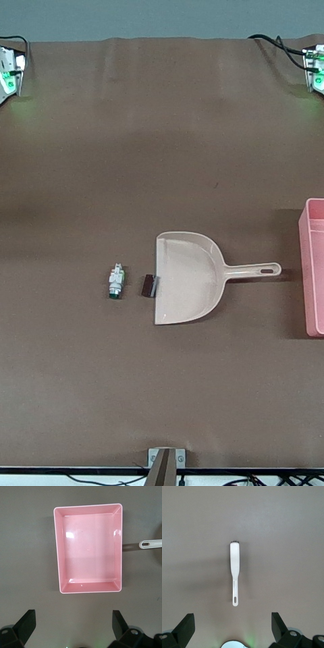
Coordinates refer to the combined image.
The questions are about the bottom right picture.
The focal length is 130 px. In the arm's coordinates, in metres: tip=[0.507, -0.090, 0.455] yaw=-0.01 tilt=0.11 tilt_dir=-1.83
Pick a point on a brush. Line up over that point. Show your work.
Brush: pixel (234, 563)
Going straight down, the gripper lands at: (241, 558)
Gap right in the image ≈ -0.026 m
Gap up in the image ≈ -0.015 m
Image right, in the arm's axes = (cos(yaw), sin(yaw)) = (cos(-0.01), sin(-0.01)) = (1.000, -0.010)
Image up, in the arm's axes = (-sin(yaw), cos(yaw)) = (0.010, 1.000)
Move = gap right · image right + gap up · image up = -0.026 · (1.000, -0.010) + (-0.015) · (0.010, 1.000) = (-0.026, -0.015) m
New position = tip + move = (0.507, -0.090) + (-0.026, -0.015) = (0.481, -0.105) m
Distance to move = √((-0.026)² + (-0.015)²) = 0.030 m
Lined up already (within 0.02 m)? 0.030 ≥ 0.02, so no
